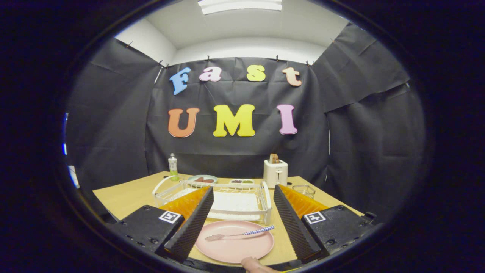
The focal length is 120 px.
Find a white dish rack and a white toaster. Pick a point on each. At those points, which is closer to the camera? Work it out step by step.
White dish rack: at (237, 203), depth ≈ 45.8 cm
White toaster: at (275, 172), depth ≈ 64.3 cm
Depths: 45.8 < 64.3
Closer to the camera: white dish rack
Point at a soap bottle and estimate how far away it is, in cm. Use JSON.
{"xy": [173, 166], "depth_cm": 66.4}
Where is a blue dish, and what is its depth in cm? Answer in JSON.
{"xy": [202, 179], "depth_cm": 75.9}
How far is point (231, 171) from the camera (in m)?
0.961
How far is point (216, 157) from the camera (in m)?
0.970
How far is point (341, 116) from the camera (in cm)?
77.9
